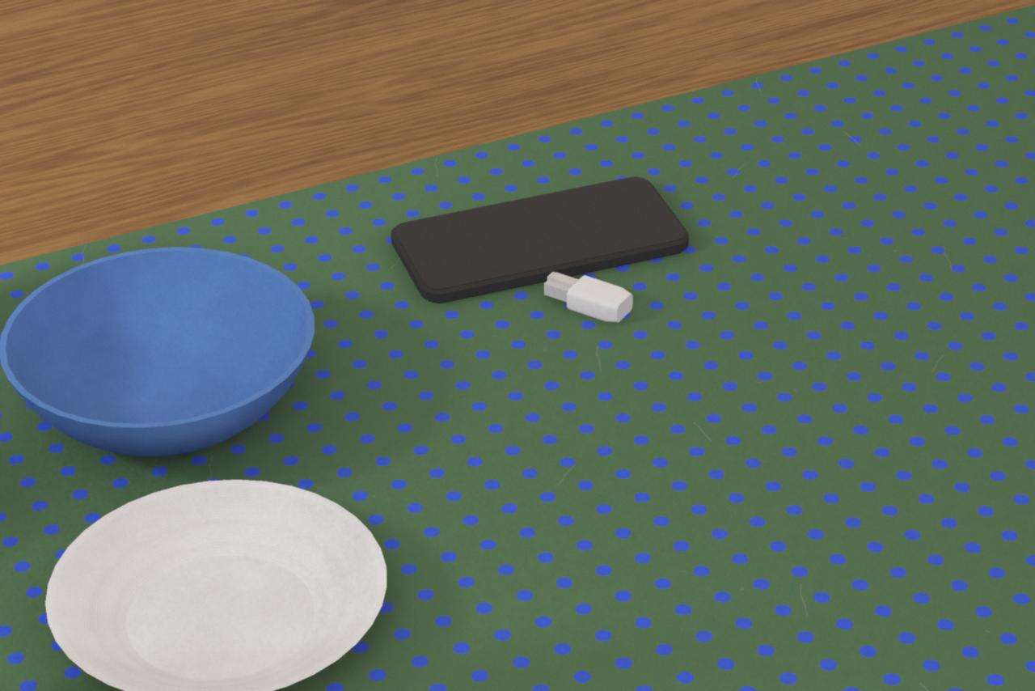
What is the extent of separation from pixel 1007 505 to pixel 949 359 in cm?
11.1

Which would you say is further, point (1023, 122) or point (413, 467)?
point (1023, 122)

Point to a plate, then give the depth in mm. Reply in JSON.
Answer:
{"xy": [216, 588], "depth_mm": 1110}

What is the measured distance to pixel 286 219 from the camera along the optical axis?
135.5 cm

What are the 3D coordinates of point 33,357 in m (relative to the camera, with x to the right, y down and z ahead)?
(-0.225, 0.005, 1.213)

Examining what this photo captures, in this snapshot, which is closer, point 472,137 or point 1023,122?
point 1023,122

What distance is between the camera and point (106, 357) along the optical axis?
1242 millimetres

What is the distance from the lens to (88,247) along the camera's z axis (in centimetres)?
133.7

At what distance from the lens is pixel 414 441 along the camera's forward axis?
3.932 feet

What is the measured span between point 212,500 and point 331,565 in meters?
0.066

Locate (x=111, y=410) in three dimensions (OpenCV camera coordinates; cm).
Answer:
(-18.9, 3.0, 121.5)

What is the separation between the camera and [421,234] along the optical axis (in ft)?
4.351

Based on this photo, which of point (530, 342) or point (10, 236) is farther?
point (10, 236)

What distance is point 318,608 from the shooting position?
109.7cm

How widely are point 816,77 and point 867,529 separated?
40.0 centimetres

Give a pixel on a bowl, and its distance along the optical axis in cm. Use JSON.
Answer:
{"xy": [158, 348], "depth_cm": 125.1}

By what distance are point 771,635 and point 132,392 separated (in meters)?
0.334

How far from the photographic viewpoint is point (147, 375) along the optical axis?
1237mm

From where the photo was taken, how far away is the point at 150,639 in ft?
3.557
